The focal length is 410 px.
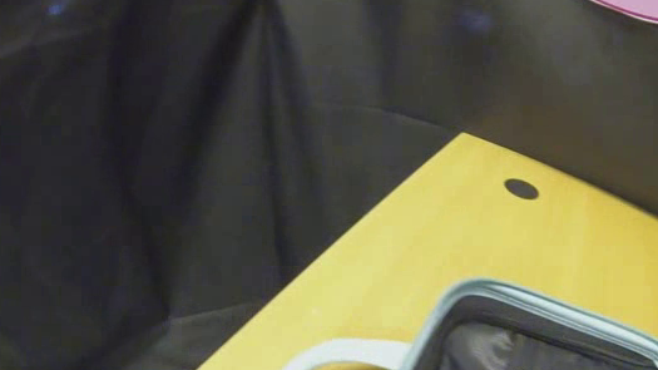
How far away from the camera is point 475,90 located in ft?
1.97

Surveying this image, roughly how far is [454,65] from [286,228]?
1.716 feet

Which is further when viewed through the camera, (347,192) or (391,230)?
(347,192)

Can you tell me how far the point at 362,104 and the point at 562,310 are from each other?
1.840ft

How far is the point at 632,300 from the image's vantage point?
33.9cm

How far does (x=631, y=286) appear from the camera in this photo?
0.36m

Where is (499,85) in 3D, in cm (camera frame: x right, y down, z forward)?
(25.6, -18.7, 57.4)

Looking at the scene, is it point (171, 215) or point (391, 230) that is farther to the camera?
point (171, 215)

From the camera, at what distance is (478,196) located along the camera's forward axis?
500mm

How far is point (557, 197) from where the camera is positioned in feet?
1.69

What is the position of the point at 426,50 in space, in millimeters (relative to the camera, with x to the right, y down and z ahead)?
(149, -255, 613)

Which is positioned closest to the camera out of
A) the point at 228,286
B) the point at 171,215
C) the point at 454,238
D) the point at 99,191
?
the point at 454,238

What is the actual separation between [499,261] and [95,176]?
558 millimetres

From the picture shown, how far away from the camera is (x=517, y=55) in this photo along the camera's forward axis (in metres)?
0.53

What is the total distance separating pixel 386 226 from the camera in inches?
16.97

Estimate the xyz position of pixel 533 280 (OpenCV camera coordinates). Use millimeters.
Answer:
(212, 106, 366)

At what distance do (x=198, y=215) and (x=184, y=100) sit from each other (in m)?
0.24

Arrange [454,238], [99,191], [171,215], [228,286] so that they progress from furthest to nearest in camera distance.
[228,286] → [171,215] → [99,191] → [454,238]

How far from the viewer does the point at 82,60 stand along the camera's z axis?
1.416ft

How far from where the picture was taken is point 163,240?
682 mm

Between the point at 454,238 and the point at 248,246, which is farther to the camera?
the point at 248,246

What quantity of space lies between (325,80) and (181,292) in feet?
1.79

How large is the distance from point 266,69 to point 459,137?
364mm
